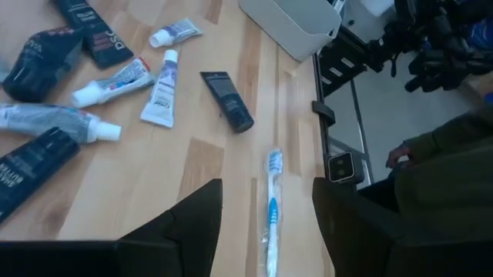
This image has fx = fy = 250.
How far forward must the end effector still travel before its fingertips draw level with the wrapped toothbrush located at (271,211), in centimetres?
Approximately 17.1 centimetres.
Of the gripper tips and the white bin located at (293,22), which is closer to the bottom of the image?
The gripper tips are nearer the bottom of the image than the white bin located at (293,22).
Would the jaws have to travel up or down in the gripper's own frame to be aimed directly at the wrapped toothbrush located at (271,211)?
You'd move down.
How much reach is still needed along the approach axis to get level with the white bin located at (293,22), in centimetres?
Looks like 42.8 centimetres.
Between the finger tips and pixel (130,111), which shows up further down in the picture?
The finger tips are further down in the picture.
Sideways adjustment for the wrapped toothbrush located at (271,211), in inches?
Best guess: 0.7 inches right.
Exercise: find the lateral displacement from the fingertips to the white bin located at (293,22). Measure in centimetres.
It comes to 7.4 centimetres right.
